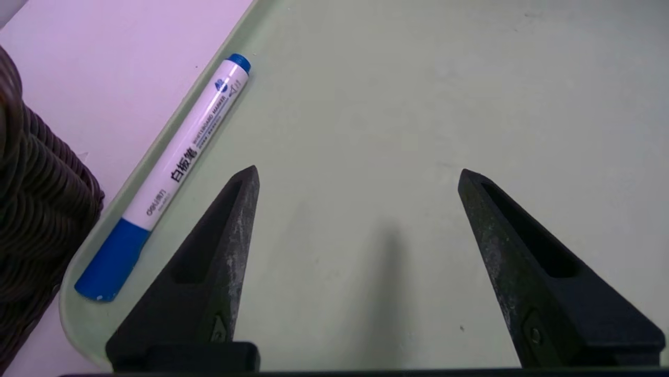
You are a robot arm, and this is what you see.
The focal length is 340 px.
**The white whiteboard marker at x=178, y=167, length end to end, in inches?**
5.9 in

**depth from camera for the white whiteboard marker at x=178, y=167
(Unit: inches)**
7.0 in

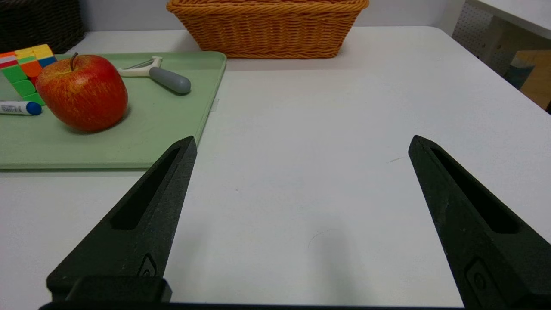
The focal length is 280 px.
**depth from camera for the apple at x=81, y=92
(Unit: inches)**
10.6 in

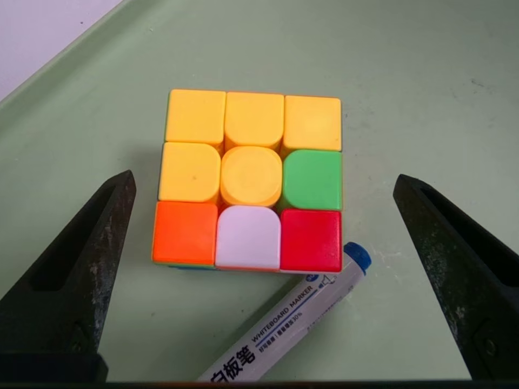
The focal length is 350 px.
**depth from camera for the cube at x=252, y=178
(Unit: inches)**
4.1 in

